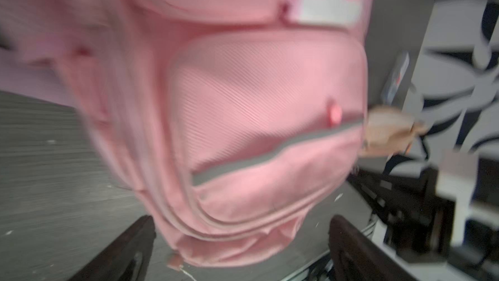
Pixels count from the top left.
Which way do you shift the gripper sideways to widen the gap between it and the grey reflective strip?
Answer:
right
If you start at the grey reflective strip and move toward the bag at (214,75) in the picture, do you go down or up?
Answer:
up
Would you say the bag at (214,75) sits to the left of the claw? Write 1 for yes and 0 for no.
Answer:
1
